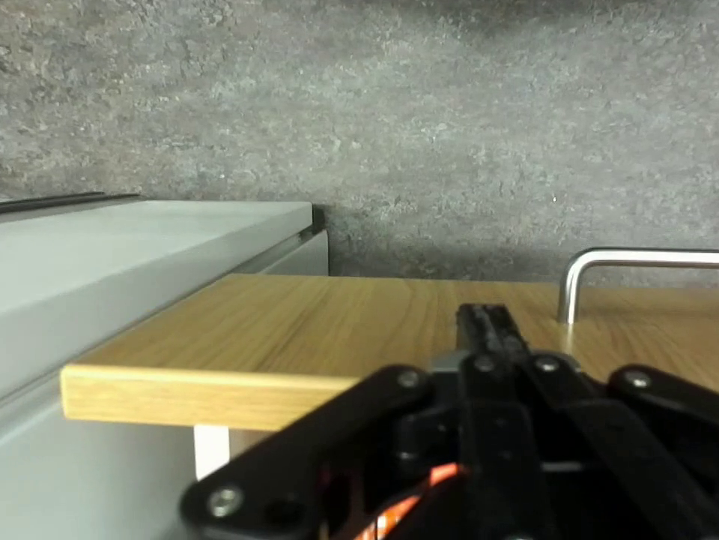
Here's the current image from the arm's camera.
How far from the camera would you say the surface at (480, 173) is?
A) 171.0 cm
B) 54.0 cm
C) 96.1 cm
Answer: C) 96.1 cm
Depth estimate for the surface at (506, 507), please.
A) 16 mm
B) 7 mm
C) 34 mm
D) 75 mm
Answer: D) 75 mm
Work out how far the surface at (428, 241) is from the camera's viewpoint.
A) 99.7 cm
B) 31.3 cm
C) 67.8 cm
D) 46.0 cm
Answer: A) 99.7 cm
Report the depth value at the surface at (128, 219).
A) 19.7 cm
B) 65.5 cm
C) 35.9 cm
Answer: B) 65.5 cm
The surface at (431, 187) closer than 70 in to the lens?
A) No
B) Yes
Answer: B) Yes
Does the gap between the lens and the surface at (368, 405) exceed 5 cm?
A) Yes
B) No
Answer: A) Yes
